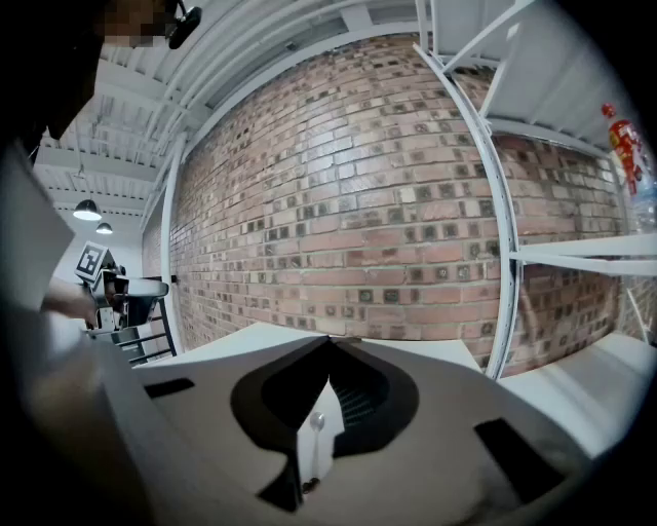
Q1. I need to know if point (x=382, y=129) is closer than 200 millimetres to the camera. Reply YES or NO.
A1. NO

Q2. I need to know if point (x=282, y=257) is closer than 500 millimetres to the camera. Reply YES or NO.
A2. NO

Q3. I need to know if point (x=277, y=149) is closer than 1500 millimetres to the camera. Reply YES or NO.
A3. YES

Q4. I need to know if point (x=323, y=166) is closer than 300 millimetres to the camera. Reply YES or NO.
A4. NO

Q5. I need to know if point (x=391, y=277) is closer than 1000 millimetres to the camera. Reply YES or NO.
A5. YES

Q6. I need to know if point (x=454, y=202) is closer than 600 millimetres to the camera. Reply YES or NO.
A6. YES

